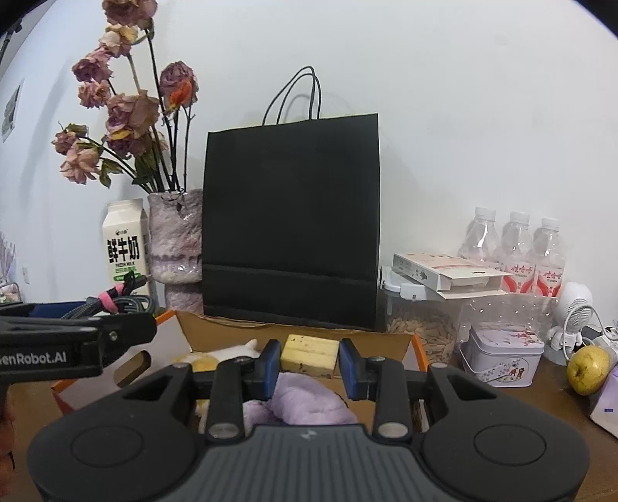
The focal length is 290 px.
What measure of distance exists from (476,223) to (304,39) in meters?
0.43

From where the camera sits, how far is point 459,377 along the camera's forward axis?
3.07 inches

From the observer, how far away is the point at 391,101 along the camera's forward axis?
38.0 centimetres

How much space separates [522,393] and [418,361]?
18.4 centimetres

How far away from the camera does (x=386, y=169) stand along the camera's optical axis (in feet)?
1.36

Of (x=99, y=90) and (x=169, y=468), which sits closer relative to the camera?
(x=169, y=468)

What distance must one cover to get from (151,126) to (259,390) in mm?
416

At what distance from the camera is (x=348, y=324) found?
0.36 meters

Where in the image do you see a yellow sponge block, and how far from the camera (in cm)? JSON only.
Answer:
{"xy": [309, 355], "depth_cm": 13.9}

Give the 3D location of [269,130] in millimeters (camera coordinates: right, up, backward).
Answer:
(-55, 197, -344)

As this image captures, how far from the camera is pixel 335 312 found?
0.37m

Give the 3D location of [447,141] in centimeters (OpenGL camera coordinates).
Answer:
(21.4, 21.3, -37.3)

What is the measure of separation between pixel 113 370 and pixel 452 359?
1.469 feet

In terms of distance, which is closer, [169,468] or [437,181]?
[169,468]

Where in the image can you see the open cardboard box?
(309,334)

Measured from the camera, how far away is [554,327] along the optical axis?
348 mm

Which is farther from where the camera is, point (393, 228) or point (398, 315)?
point (393, 228)

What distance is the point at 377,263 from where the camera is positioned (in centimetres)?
33.5

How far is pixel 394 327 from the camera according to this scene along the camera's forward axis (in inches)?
14.04
